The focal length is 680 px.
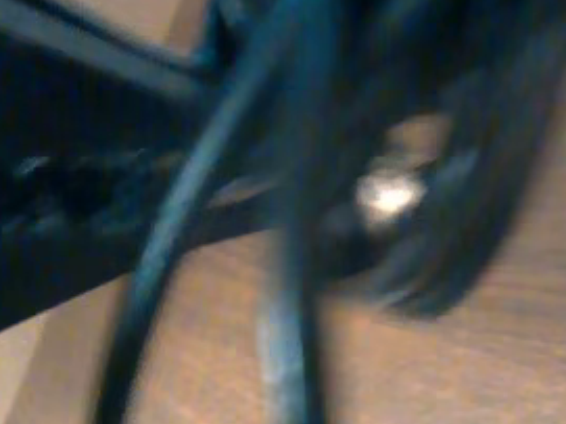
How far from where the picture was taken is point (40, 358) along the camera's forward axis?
73.3 centimetres

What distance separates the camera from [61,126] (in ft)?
0.280

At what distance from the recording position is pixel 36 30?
7.9 cm

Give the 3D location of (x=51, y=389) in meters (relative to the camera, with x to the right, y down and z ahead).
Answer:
(-0.233, 0.179, 0.674)

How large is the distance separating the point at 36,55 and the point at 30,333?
0.739m

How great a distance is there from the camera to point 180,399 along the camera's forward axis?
46.8 centimetres

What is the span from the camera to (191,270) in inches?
21.07

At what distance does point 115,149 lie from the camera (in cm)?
9.3

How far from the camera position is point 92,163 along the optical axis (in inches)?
3.59

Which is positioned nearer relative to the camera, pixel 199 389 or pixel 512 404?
pixel 512 404

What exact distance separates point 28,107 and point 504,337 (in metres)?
0.245

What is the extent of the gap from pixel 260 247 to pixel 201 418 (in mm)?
121

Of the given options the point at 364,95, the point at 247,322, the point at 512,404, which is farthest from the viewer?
the point at 247,322

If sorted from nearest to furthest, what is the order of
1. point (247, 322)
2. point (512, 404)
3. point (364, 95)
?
1. point (364, 95)
2. point (512, 404)
3. point (247, 322)

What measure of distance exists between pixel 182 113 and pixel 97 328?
580 millimetres

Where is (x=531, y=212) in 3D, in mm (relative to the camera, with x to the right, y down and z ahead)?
(110, 0, 299)

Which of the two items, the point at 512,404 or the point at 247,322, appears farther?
the point at 247,322

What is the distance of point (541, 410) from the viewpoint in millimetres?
254

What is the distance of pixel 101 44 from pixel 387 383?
0.268 metres

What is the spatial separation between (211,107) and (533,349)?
0.706 ft

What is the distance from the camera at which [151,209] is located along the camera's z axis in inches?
3.98

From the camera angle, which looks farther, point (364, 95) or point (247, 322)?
point (247, 322)

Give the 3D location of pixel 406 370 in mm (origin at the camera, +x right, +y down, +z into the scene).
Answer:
(59, 76, 317)
